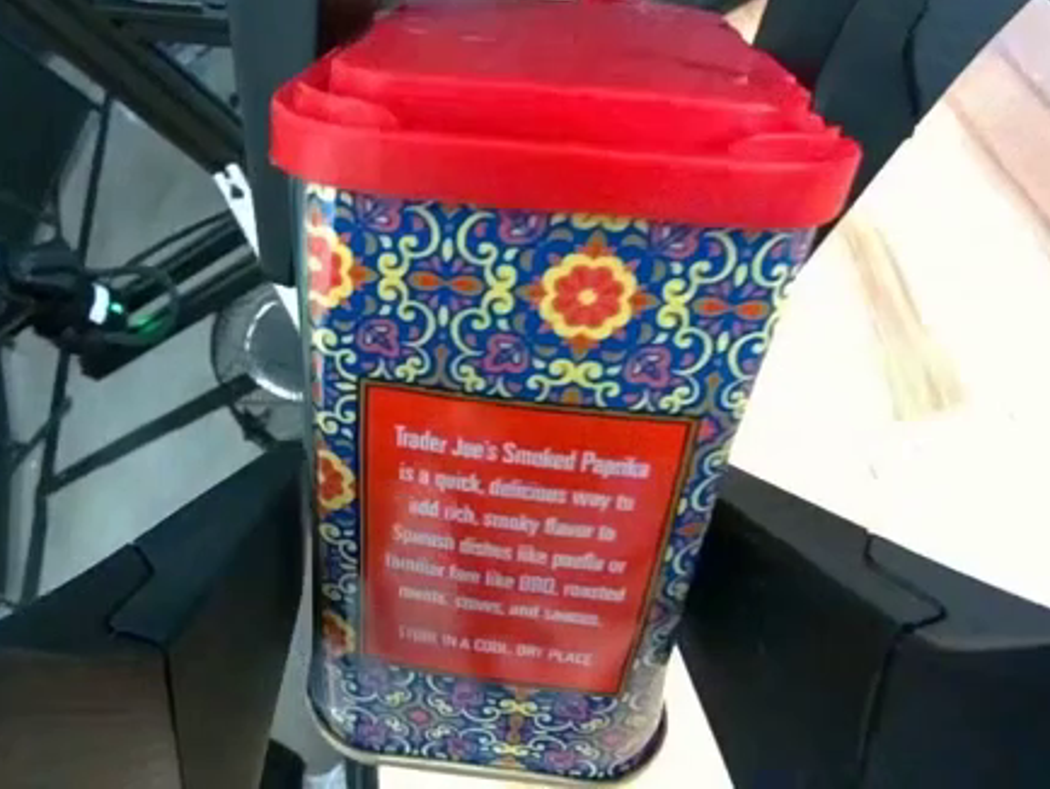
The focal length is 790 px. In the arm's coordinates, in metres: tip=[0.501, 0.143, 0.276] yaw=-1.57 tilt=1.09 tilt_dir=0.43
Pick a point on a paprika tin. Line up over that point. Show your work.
Paprika tin: pixel (516, 475)
Going straight down, the gripper lands at: (903, 719)
Offset right in the image ~ 0.020 m (as if seen from straight overhead; perspective puts the point's pixel left of the landing spot)
Offset up in the image ~ -0.014 m (as if seen from straight overhead; perspective puts the point's pixel above the landing spot)
Image right, in the arm's axes = (cos(yaw), sin(yaw)) = (cos(-1.57), sin(-1.57)) = (0.001, -1.000)
Image up, in the arm's axes = (-sin(yaw), cos(yaw)) = (1.000, 0.001)
Move = offset right * image right + offset up * image up = 0.020 * (0.001, -1.000) + (-0.014) * (1.000, 0.001) = (-0.014, -0.020) m
Goal = tip + move = (0.501, 0.143) + (-0.014, -0.020) = (0.487, 0.123) m
Length of the move = sqrt((-0.014)**2 + (-0.020)**2) = 0.024 m
Lined up to begin with (within 0.02 m)? 0.024 >= 0.02, so no
